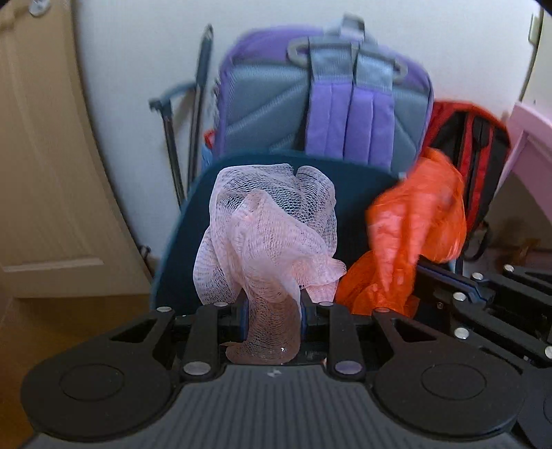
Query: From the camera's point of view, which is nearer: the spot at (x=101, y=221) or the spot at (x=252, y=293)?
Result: spot at (x=252, y=293)
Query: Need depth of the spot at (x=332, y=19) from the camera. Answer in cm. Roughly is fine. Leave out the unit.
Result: 33
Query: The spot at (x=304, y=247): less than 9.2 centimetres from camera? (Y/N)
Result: N.
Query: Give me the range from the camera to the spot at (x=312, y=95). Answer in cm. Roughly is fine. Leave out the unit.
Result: 27
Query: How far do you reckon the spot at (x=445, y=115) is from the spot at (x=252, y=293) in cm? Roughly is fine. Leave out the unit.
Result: 48
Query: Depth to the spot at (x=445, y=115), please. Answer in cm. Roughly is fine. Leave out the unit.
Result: 37
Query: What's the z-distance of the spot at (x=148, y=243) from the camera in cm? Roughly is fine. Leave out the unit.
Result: 78
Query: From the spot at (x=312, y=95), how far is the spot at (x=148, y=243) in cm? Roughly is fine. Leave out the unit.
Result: 71
